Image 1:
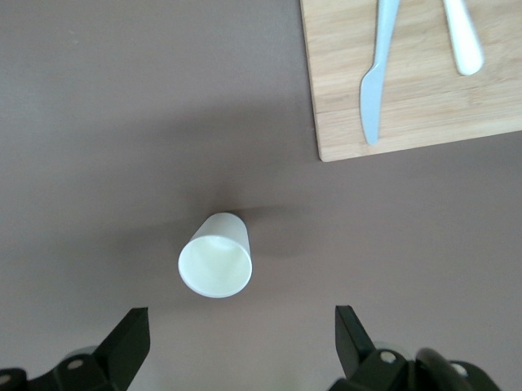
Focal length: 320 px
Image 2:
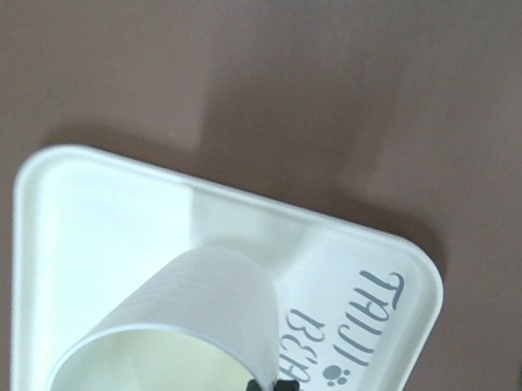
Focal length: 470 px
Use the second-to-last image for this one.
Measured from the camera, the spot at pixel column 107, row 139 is 360 mm away.
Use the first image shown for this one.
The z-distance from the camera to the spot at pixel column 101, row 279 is 426 mm.
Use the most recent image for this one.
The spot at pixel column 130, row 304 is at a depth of 152 mm.
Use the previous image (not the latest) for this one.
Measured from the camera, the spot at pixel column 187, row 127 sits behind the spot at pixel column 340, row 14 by 47 mm.
